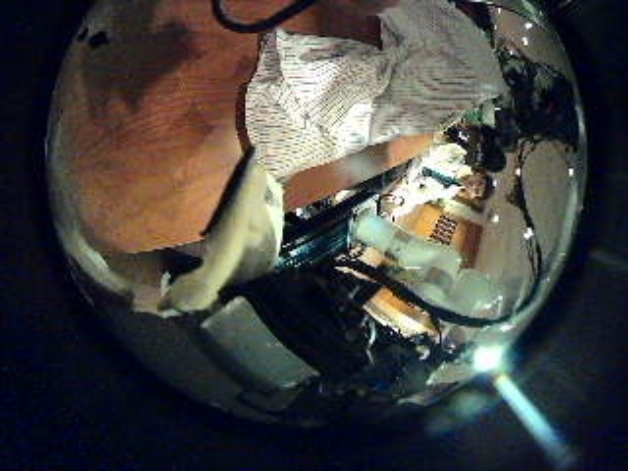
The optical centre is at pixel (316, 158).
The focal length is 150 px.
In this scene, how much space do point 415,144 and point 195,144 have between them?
0.55 meters

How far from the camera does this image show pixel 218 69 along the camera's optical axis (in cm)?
10.5

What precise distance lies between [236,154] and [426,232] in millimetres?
5916

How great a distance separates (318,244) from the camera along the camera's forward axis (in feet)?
1.14

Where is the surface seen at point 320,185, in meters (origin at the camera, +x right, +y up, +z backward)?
(0.007, -0.040, -0.220)

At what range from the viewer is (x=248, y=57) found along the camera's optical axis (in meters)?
0.12

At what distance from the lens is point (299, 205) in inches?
8.07

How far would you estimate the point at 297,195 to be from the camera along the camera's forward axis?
0.20 meters

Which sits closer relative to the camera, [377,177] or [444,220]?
[377,177]

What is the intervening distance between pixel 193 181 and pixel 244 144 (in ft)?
0.21

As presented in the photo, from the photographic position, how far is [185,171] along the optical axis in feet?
0.36

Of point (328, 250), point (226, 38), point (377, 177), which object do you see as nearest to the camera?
point (226, 38)

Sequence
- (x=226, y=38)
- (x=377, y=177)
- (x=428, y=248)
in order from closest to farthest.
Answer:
(x=226, y=38) < (x=428, y=248) < (x=377, y=177)

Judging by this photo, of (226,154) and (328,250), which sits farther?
(328,250)

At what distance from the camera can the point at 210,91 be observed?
0.11 metres

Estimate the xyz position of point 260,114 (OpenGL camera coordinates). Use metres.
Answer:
(-0.054, 0.043, -0.135)

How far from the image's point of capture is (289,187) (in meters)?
0.19

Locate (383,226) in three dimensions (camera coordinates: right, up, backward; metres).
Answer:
(0.188, -0.190, -0.371)

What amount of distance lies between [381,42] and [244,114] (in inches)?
11.32

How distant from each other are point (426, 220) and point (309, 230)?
590.9 centimetres

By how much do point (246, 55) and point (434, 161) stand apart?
1.15 metres

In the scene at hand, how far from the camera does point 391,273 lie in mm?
3135
